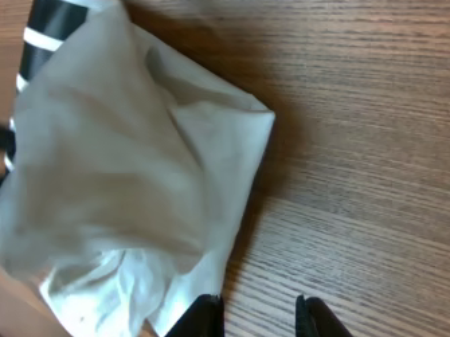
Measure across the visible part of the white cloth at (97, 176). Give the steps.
Real size: about 13.4 cm
Opposite edges: (13, 117), (225, 265)
Size in the image = sqrt((225 - 13)^2 + (265 - 117)^2) = 259 px
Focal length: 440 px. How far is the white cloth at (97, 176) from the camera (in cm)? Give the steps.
Depth = focal length * real size / size in the image = 440 * 13.4 / 259 = 22.8 cm
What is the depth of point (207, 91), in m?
0.239
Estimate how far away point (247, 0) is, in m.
0.225
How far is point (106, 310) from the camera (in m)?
0.269
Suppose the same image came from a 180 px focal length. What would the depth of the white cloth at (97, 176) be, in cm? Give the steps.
Depth = focal length * real size / size in the image = 180 * 13.4 / 259 = 9.3 cm
